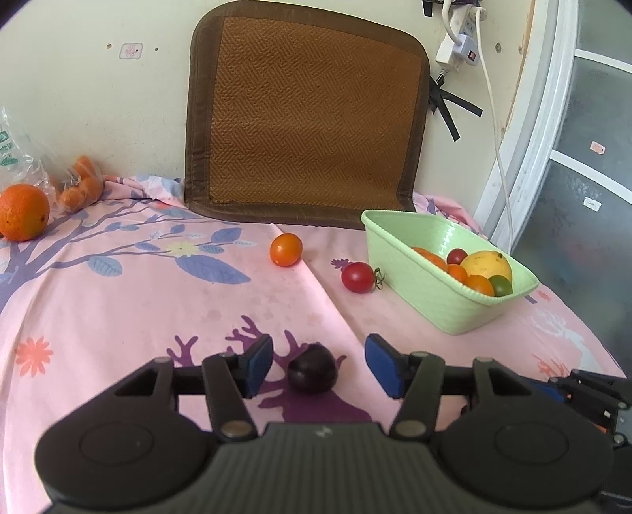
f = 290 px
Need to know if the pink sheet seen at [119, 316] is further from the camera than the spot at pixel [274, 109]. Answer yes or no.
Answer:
No
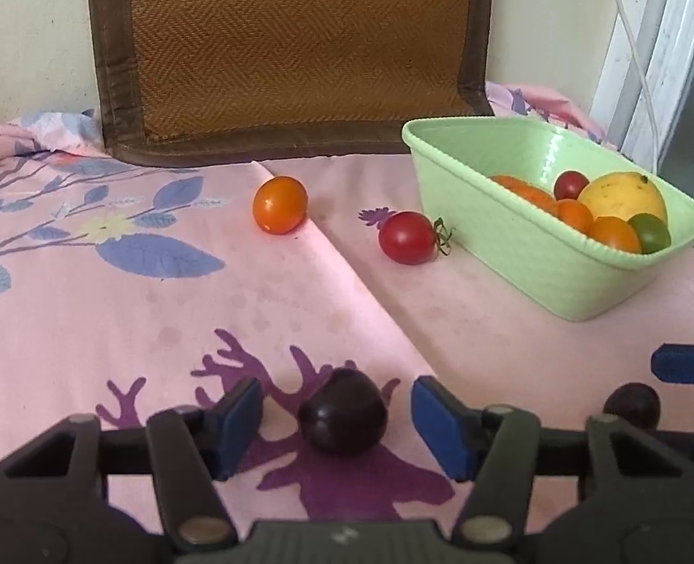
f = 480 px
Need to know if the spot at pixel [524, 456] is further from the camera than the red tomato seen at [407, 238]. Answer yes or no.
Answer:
No
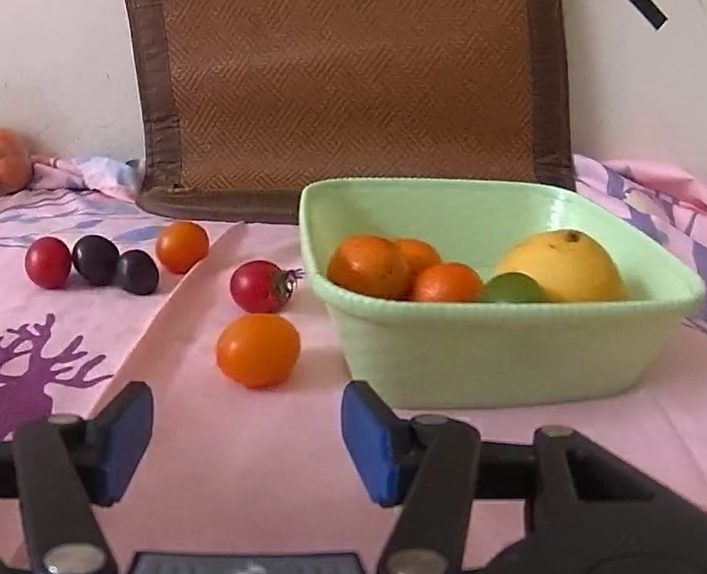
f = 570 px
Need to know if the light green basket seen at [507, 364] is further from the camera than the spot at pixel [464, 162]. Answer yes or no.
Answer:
No
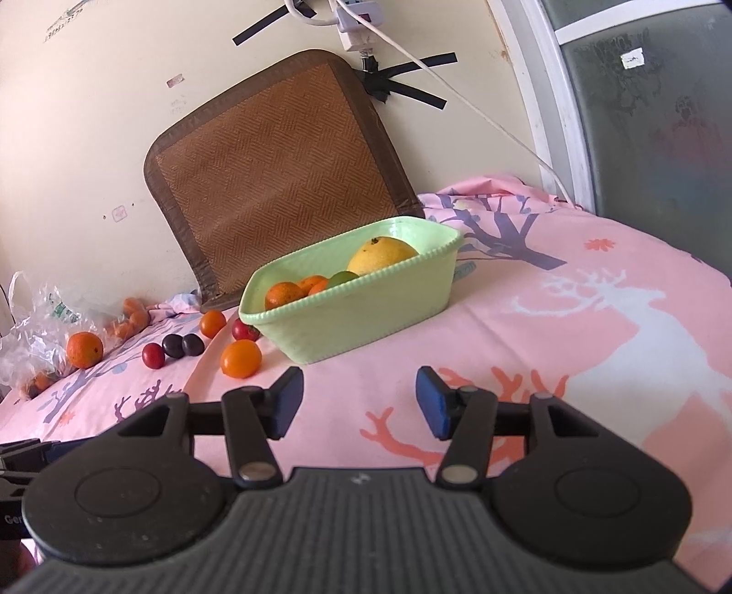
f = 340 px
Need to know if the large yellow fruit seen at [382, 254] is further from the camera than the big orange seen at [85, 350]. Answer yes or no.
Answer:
No
